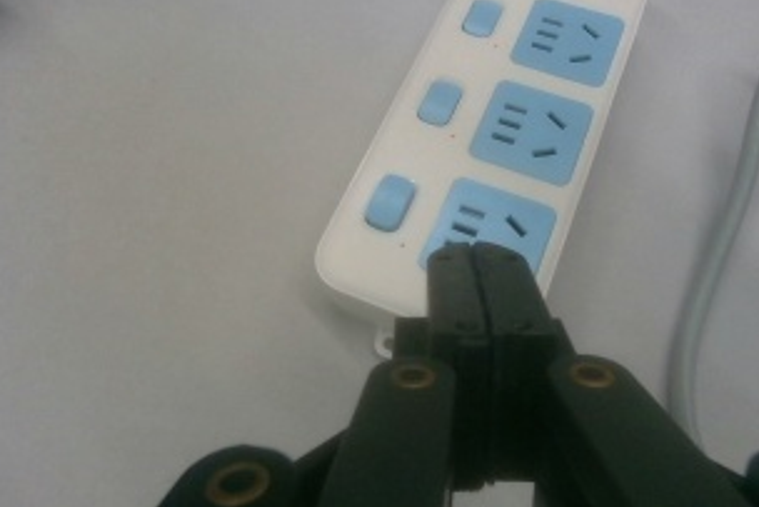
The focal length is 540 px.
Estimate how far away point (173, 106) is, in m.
0.22
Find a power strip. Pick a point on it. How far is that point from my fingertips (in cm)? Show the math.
Where the fingertips would meet: at (466, 291), depth ≈ 11.2 cm
Power strip: at (495, 126), depth ≈ 18.1 cm
Forward = object depth - fingertip depth = 18.1 - 11.2 = 6.9 cm
Right of the fingertips ≈ 1.5 cm
Down from the fingertips ≈ -5.0 cm
Distance = √(forward² + right² + down²) = √(6.9² + 1.5² + (-5.0)²) = 8.7 cm
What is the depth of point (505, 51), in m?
0.19
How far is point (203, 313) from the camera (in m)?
0.19
